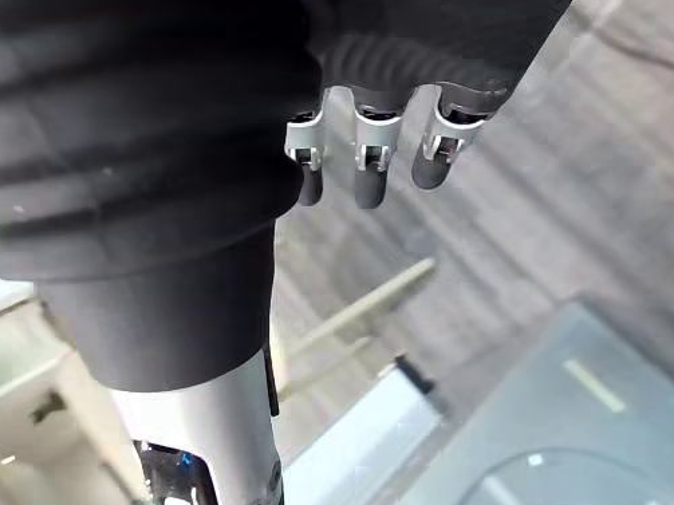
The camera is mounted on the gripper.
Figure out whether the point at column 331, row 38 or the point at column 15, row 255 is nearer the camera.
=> point at column 15, row 255
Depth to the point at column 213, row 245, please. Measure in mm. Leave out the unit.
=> 59
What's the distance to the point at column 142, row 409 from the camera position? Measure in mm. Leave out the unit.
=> 67
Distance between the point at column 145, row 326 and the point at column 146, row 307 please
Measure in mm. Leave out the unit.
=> 3
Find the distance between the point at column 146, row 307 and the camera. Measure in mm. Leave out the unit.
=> 59
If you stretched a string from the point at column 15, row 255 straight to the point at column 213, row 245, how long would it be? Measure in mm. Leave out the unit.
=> 27
